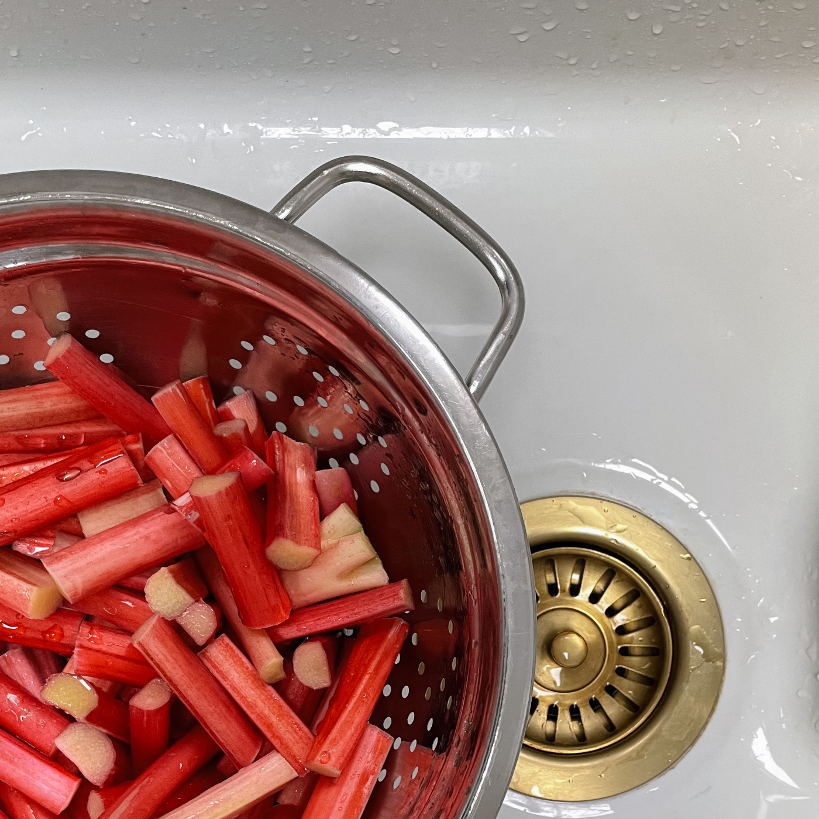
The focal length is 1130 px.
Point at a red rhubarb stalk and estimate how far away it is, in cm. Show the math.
Position in the image: (121, 551)
Endpoints: (54, 579), (192, 525)
Apparent span = sqrt((192 - 54)**2 + (579 - 525)**2) = 148 px
Actual span ~ 5.3 cm
Depth = focal length * actual span / apparent span = 1130 * 5.3 / 148 = 40.5 cm
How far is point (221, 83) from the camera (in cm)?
46.8
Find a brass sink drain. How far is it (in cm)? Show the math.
Position in the image: (614, 649)
Endpoints: (609, 794), (619, 505)
Apparent span = sqrt((619 - 609)**2 + (794 - 505)**2) = 289 px
Actual span ~ 11.3 cm
Depth = focal length * actual span / apparent span = 1130 * 11.3 / 289 = 44.2 cm
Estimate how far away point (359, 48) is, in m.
0.45
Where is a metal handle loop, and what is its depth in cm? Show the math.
Position in the image: (444, 220)
Endpoints: (329, 161), (518, 326)
Apparent span = sqrt((518 - 329)**2 + (326 - 161)**2) = 251 px
Actual span ~ 8.7 cm
Depth = focal length * actual span / apparent span = 1130 * 8.7 / 251 = 39.2 cm
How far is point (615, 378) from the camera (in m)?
0.46
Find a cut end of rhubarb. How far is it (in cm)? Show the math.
Position in the image: (88, 751)
Endpoints: (67, 727), (110, 775)
Apparent span = sqrt((110 - 67)**2 + (775 - 727)**2) = 64 px
Actual span ~ 2.3 cm
Depth = focal length * actual span / apparent span = 1130 * 2.3 / 64 = 40.6 cm
